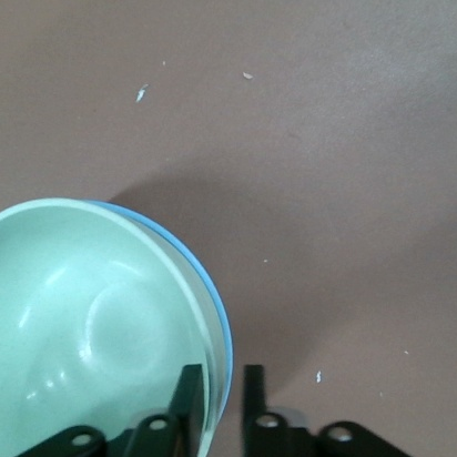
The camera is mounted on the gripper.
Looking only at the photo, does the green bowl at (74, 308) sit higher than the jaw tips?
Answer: Yes.
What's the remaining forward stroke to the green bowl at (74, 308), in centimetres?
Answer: The green bowl at (74, 308) is 5.4 centimetres ahead.
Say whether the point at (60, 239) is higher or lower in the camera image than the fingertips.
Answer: In the camera image, the point at (60, 239) appears higher than the fingertips.
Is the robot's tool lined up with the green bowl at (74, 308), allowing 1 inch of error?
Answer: no
